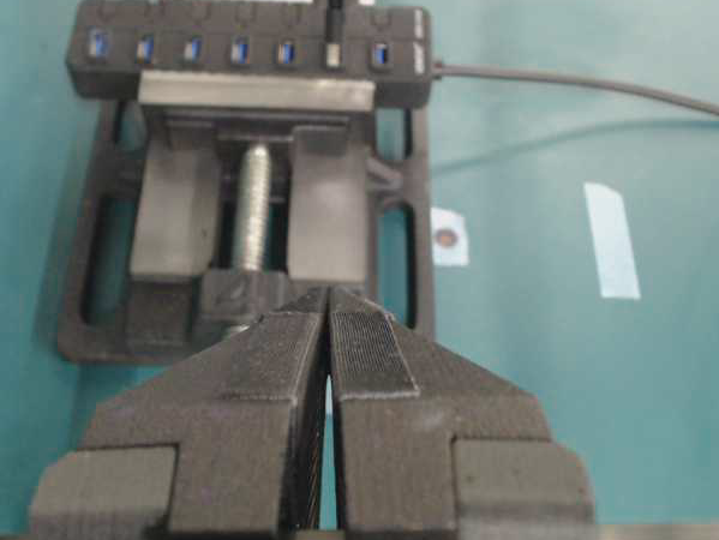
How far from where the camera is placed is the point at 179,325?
30.0cm

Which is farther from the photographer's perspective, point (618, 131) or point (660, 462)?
point (618, 131)

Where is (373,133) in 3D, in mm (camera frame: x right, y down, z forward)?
(7, -65, 363)

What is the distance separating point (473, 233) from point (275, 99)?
111mm

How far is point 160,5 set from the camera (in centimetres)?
33.7

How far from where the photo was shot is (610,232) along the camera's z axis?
1.186ft

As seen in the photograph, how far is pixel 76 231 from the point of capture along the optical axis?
1.095 feet

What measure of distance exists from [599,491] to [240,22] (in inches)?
9.75

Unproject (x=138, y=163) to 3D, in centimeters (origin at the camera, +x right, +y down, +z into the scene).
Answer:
(-10.2, -4.9, 35.2)

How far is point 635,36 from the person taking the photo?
42.2cm

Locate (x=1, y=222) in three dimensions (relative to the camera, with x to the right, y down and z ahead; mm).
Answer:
(-162, -22, 344)

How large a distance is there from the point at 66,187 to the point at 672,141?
0.30m

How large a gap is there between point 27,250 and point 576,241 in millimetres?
251

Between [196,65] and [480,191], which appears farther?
[480,191]

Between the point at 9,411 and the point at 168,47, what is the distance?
16.5 centimetres

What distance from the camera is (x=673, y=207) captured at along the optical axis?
37.0cm

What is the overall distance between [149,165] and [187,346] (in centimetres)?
8.6

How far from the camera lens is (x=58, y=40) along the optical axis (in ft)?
1.30

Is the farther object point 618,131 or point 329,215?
point 618,131

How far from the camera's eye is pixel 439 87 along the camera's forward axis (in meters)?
0.40

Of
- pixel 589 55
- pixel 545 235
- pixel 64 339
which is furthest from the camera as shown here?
pixel 589 55

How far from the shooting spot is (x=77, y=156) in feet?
1.19

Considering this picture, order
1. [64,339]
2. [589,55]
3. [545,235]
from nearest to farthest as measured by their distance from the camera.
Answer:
[64,339]
[545,235]
[589,55]
